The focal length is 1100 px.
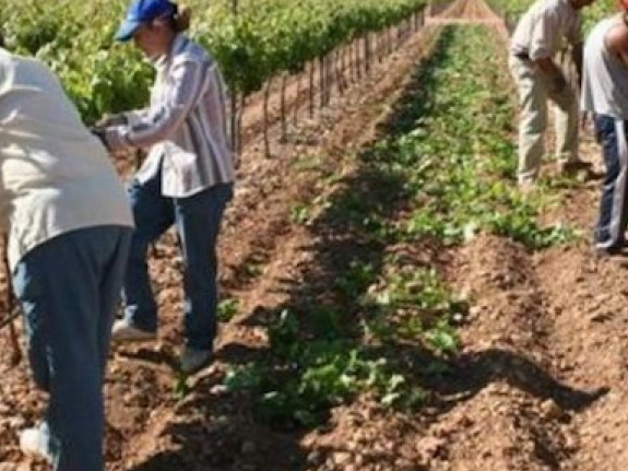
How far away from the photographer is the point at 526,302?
6.86 m

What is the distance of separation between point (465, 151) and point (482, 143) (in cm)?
39

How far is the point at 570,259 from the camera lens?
25.1 ft

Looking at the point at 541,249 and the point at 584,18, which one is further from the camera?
the point at 584,18

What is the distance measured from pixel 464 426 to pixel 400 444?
373 mm

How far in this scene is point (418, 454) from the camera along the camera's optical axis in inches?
194

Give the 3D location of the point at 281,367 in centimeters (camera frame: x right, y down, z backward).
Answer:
(-17, 69, -578)

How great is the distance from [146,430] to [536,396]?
194 centimetres

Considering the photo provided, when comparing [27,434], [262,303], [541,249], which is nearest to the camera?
[27,434]

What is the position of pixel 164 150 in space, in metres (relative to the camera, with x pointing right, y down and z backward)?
(-0.76, -0.43, -5.56)

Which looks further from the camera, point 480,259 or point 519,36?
point 519,36

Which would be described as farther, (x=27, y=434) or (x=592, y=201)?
(x=592, y=201)

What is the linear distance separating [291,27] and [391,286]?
742cm

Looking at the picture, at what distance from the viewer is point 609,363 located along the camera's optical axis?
583 cm

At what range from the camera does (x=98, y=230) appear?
3922mm

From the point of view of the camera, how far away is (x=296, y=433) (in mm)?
5156

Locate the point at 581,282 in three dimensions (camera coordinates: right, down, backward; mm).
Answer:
(1746, 306, -7149)

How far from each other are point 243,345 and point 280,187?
420cm

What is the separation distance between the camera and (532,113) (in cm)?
973

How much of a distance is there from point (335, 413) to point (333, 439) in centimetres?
29

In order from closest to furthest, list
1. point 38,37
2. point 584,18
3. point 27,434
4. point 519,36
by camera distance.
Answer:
point 27,434 → point 519,36 → point 38,37 → point 584,18

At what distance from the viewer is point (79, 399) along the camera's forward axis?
3.97 metres

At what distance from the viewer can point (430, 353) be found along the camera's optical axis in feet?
19.8
